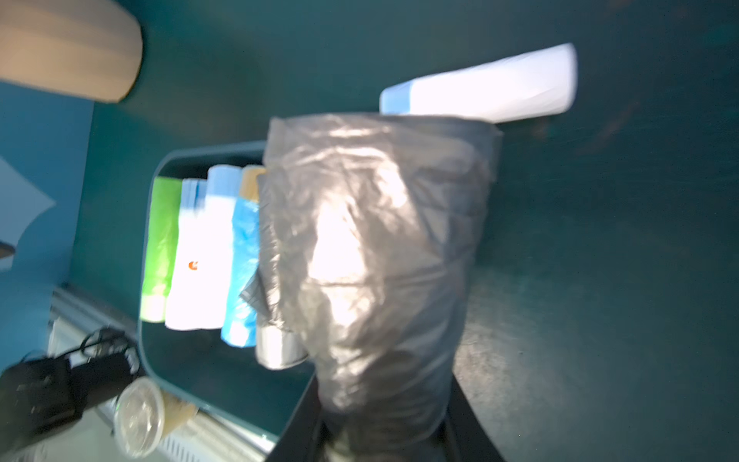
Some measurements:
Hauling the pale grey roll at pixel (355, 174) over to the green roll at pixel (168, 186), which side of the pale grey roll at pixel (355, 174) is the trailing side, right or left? right
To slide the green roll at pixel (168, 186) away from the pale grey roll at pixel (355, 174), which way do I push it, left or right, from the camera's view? left
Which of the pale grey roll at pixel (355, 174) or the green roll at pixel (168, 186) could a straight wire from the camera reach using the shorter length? the pale grey roll
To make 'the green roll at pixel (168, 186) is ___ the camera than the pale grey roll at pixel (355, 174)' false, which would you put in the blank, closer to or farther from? closer to
